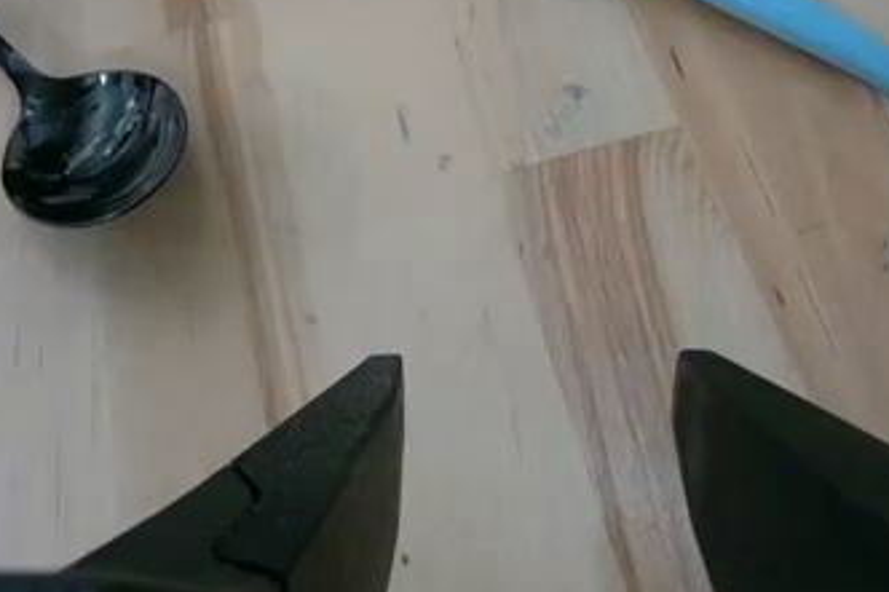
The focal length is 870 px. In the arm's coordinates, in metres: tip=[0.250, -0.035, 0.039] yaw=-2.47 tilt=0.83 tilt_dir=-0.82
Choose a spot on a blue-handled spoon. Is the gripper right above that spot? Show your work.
Blue-handled spoon: pixel (100, 132)
Going straight down, the gripper lands at: (546, 481)
Gap right in the image ≈ -0.091 m
Gap up in the image ≈ 0.071 m
Image right, in the arm's axes = (cos(yaw), sin(yaw)) = (cos(-2.47), sin(-2.47)) = (-0.783, -0.622)
Image up, in the arm's axes = (-sin(yaw), cos(yaw)) = (0.622, -0.783)
Move = gap right × image right + gap up × image up = -0.091 × (-0.783, -0.622) + 0.071 × (0.622, -0.783) = (0.115, 0.001) m
New position = tip + move = (0.250, -0.035) + (0.115, 0.001) = (0.365, -0.034) m
Distance to move = √(0.115² + 0.001²) = 0.115 m
Lined up (within 0.02 m)? 0.115 ≥ 0.02, so no
